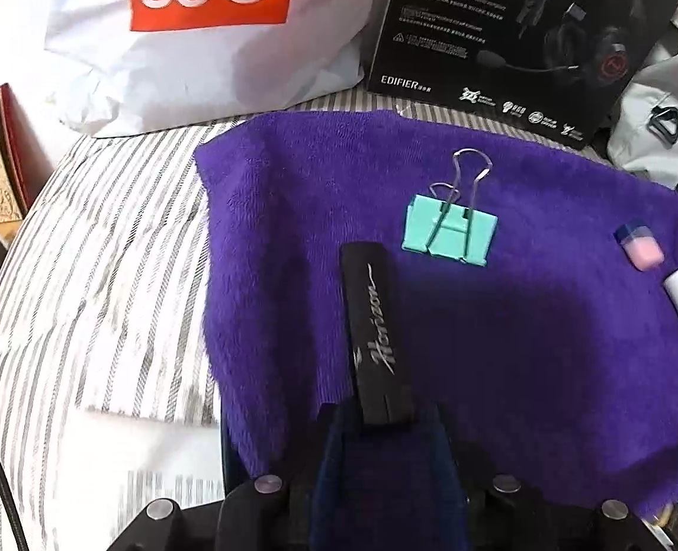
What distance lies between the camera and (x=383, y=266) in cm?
15.4

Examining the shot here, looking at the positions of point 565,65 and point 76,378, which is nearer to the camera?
point 76,378

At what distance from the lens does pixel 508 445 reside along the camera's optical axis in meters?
0.122

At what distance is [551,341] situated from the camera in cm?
15.2

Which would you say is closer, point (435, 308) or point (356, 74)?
point (435, 308)

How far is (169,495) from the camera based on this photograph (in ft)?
0.343

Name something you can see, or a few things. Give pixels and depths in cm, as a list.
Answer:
- mint binder clip (450, 232): 16.6 cm
- purple towel (539, 339): 15.1 cm
- black bar (378, 335): 13.4 cm

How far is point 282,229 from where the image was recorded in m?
0.157

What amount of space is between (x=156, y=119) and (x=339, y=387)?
0.206m

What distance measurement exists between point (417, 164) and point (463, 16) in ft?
0.433

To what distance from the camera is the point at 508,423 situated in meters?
0.128

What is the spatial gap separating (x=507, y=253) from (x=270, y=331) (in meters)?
0.129

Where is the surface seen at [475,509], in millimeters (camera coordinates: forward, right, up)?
(60, 28, -49)

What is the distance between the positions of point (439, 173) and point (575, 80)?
0.560ft

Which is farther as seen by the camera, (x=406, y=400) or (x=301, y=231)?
(x=301, y=231)

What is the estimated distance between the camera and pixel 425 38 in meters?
0.219

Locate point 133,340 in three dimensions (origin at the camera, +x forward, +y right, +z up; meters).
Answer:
(0.141, -0.092, -0.025)

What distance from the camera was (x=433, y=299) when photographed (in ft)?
0.515
